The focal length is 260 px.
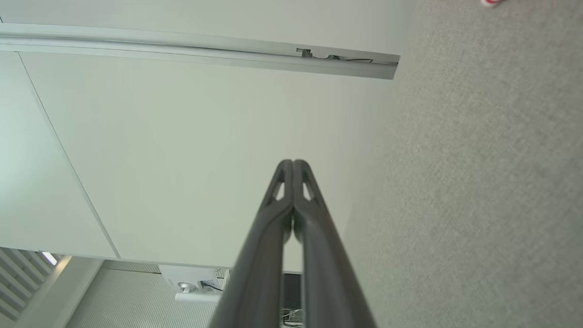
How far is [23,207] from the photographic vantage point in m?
1.018

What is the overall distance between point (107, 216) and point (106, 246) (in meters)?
0.243

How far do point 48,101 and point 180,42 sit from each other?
46.8 centimetres

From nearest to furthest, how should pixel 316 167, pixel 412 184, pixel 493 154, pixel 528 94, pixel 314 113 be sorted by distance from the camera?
pixel 528 94, pixel 493 154, pixel 412 184, pixel 314 113, pixel 316 167

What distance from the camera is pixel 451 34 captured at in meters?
0.216

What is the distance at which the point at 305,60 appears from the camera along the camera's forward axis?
2.069ft

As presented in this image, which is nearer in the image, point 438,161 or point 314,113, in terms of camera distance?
point 438,161

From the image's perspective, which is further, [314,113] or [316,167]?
[316,167]

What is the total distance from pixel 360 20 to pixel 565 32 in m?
0.517

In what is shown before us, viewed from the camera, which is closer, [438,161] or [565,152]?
[565,152]

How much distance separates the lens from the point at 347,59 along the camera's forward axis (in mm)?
628

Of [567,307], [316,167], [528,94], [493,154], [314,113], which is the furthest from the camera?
[316,167]

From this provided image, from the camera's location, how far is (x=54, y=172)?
0.901 m

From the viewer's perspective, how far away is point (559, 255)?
4.78 inches

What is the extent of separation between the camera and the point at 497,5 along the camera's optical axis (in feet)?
0.535

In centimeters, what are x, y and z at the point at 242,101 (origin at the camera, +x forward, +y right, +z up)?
(70.1, -13.6, 17.5)

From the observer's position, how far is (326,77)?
2.136 feet

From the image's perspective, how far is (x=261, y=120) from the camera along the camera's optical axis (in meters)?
0.738

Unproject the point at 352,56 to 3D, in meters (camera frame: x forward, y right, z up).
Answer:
(0.618, 0.151, 0.269)

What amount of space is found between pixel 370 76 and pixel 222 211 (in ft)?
2.351

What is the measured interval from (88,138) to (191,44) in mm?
491

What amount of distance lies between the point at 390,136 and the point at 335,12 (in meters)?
0.374

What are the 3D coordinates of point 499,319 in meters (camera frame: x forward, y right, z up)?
(0.155, 0.131, -0.099)
